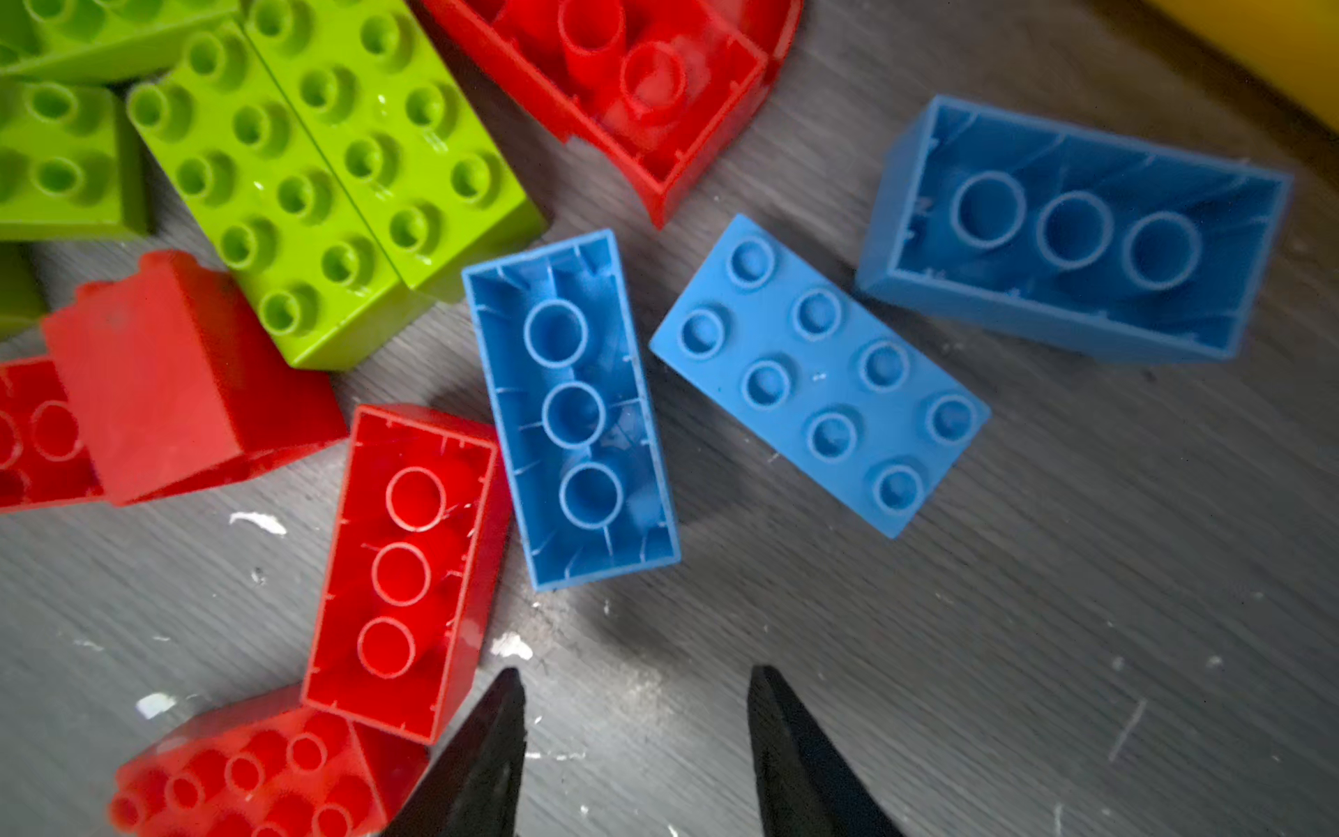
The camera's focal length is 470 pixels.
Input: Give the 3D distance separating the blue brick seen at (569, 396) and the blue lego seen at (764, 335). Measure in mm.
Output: Best guess: 43 mm.
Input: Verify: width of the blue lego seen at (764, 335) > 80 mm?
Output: No.
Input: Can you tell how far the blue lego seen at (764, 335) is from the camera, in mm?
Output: Approximately 98 mm.
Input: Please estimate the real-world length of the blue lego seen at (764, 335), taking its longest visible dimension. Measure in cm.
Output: 6.4 cm.
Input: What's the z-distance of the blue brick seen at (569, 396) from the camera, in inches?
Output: Around 4.0 in.
